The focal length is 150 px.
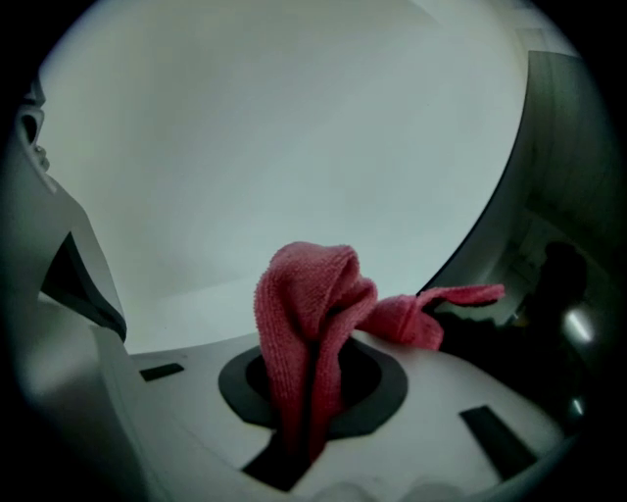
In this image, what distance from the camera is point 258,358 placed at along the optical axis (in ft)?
0.204

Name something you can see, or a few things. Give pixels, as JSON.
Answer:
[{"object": "red cloth", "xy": [313, 299]}]

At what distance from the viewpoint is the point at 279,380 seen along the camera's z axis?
5.9 centimetres
